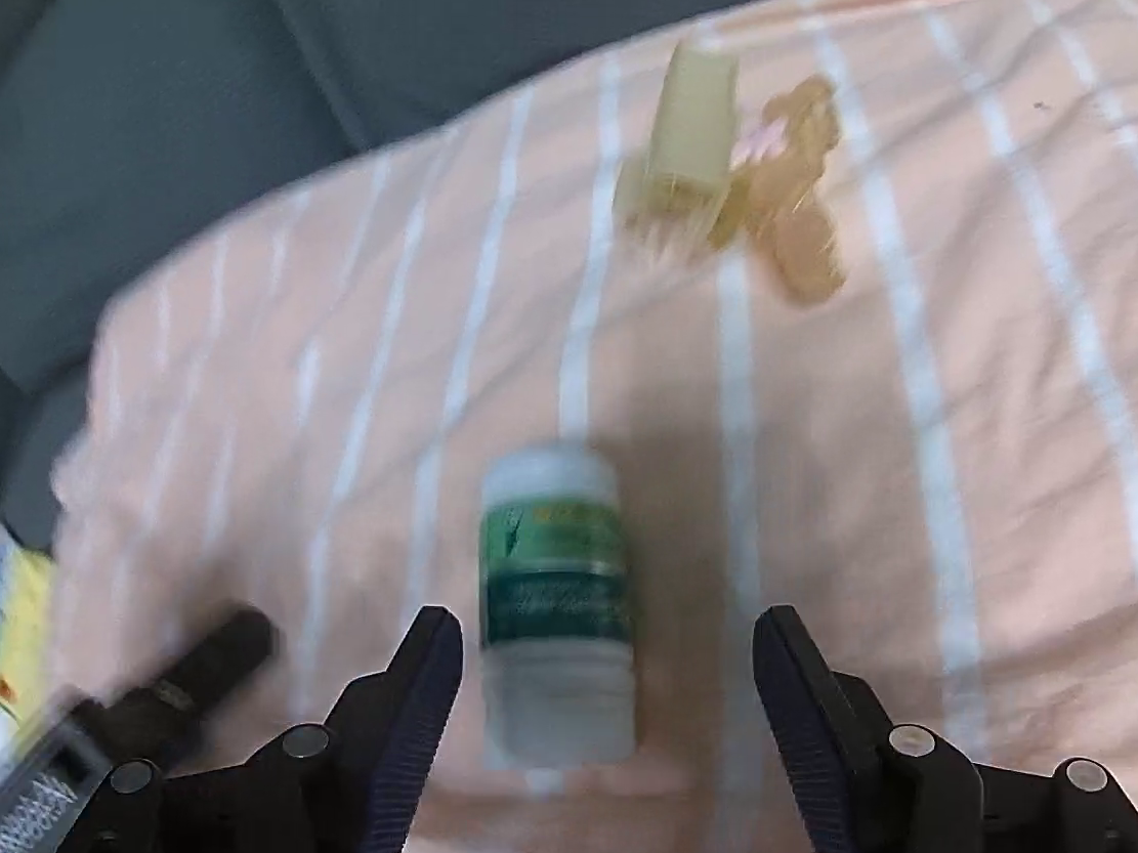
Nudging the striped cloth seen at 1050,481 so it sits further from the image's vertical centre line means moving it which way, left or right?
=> right
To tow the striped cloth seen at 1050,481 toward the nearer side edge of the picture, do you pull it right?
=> yes
